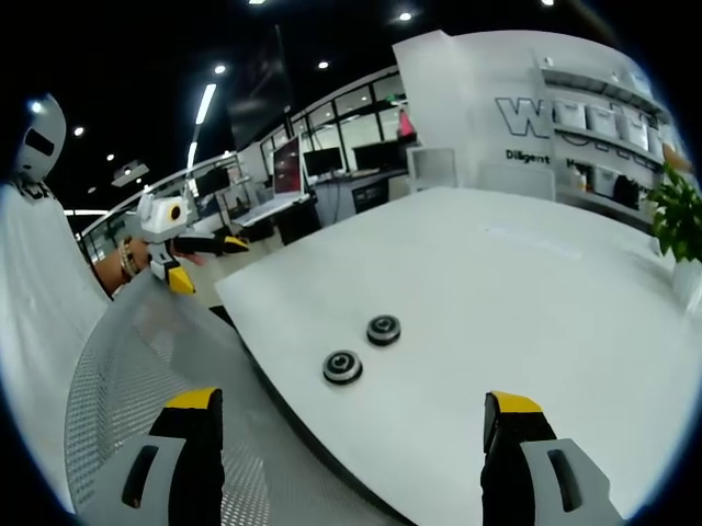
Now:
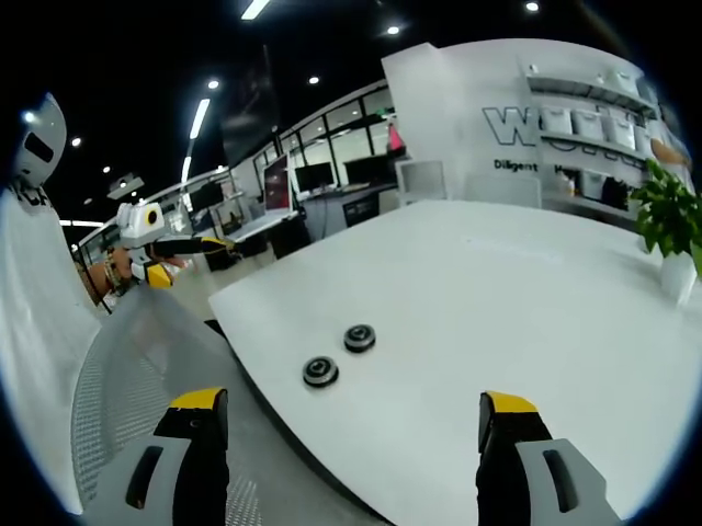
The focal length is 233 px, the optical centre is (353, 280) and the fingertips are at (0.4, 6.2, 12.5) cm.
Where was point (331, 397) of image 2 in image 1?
[354, 395]
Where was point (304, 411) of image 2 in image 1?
[324, 409]
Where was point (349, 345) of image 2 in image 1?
[373, 338]
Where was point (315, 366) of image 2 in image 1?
[337, 361]
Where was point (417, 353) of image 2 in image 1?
[443, 347]
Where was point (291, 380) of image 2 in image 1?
[310, 376]
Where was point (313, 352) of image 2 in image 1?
[334, 345]
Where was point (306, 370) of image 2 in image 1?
[327, 366]
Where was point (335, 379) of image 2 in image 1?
[359, 375]
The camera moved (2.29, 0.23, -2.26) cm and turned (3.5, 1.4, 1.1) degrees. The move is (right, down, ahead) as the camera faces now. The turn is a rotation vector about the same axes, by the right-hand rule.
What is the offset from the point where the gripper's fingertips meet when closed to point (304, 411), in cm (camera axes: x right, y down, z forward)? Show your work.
Match in image 1: (324, 409)
Lens distortion: too large to triangulate
Estimated depth ≈ 23.1 cm
Right of the camera ≈ -5.6 cm
Down from the camera ≈ 15.0 cm
From the fingertips = (right, down, depth) - fingertips = (-5.6, 15.0, 23.1) - (0.4, 6.2, 12.5) = (-6.0, 8.8, 10.6) cm
Is that point where the fingertips would close? no
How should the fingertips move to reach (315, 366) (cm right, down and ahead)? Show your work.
Match in image 1: (337, 361)
Lens distortion: small
Without the rotation = (337, 361) rotated by (-3.5, -1.4, -1.1) degrees = (333, 378)
Parallax in x = 333 - 315 = 18 px
Pixels from centre = 333 - 353 = -20 px
Depth = (focal length * move right - pixels from centre * move ahead) / parallax = (233 * 2.29 - (-20) * (-2.26)) / 18 = (533.57 - 45.2) / 18 = 488.37 / 18 = 27.1 cm
Right of the camera ≈ -4.7 cm
Down from the camera ≈ 10.7 cm
From the fingertips = (right, down, depth) - fingertips = (-4.7, 10.7, 27.1) - (0.4, 6.2, 12.5) = (-5.1, 4.5, 14.6) cm
Is that point where the fingertips would close? no
